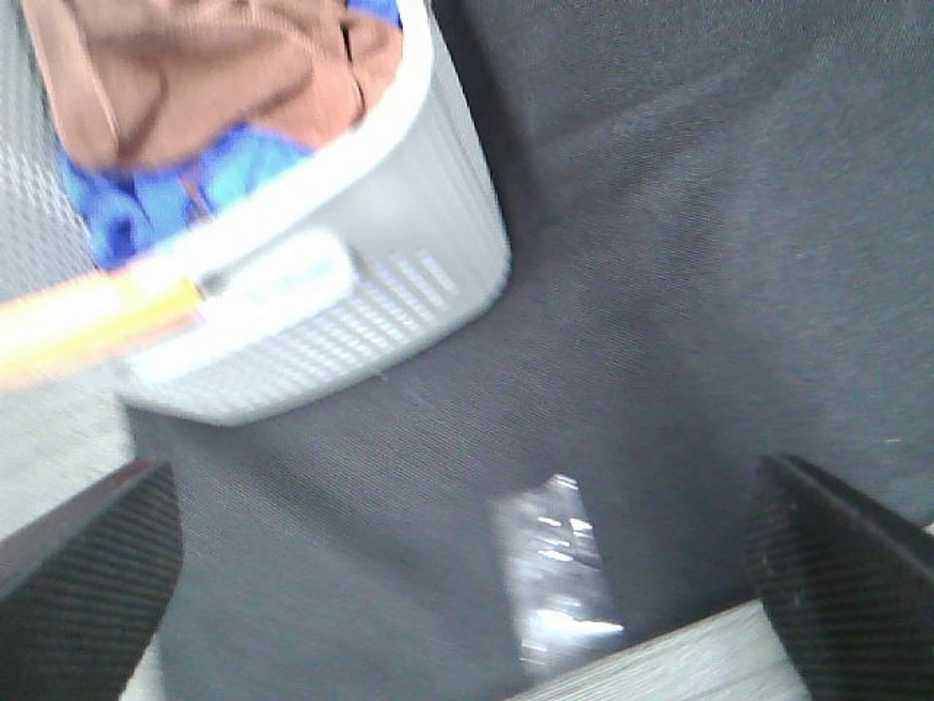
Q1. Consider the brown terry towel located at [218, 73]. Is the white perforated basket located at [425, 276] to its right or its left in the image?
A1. right

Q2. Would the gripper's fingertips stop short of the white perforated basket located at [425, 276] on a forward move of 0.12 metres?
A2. yes

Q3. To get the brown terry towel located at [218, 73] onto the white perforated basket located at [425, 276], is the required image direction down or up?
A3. down

